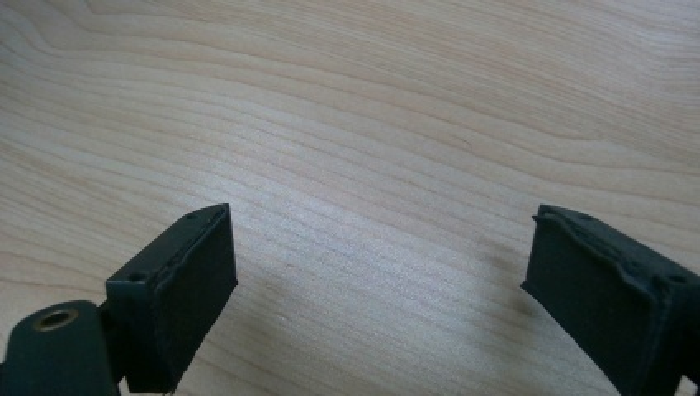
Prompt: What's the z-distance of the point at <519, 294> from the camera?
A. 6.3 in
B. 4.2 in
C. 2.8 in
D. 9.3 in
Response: B. 4.2 in

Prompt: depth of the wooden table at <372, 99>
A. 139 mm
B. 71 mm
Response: A. 139 mm

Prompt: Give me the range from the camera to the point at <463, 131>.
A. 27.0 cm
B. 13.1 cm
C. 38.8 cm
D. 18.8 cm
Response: B. 13.1 cm

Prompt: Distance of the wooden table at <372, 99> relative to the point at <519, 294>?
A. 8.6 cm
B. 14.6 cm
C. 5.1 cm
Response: A. 8.6 cm

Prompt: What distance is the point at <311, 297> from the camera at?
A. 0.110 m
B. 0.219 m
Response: A. 0.110 m

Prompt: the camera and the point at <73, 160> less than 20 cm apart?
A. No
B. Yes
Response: B. Yes

